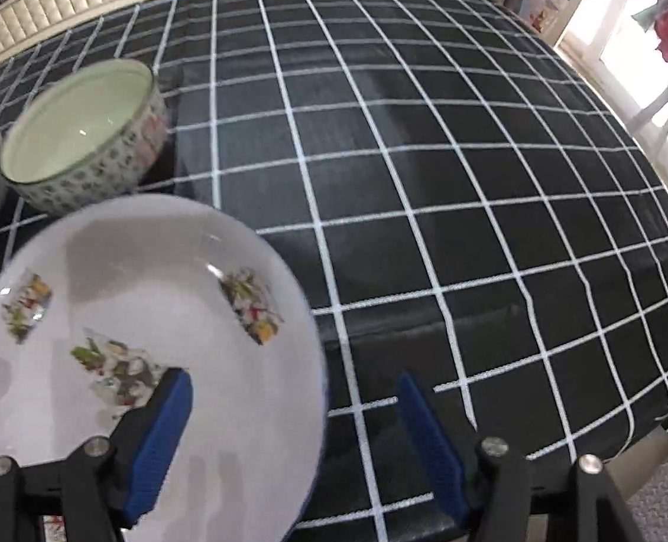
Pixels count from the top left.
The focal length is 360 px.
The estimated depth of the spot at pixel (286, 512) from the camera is 9.4 centimeters.
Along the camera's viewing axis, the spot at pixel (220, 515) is 10.7 centimeters out.
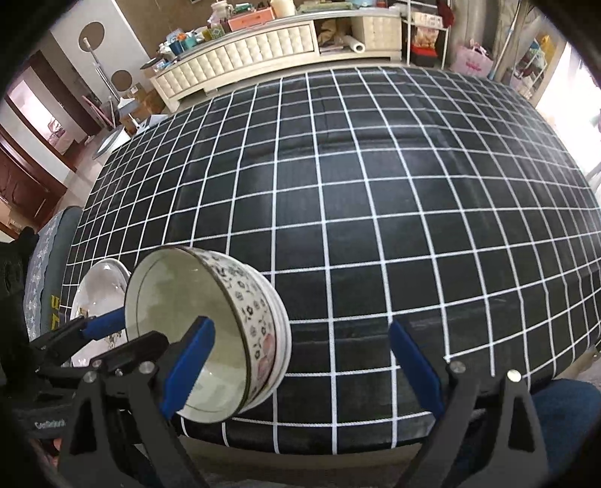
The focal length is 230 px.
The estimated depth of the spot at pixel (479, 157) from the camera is 21.1 centimeters.
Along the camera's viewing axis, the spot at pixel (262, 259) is 21.3 centimeters out.
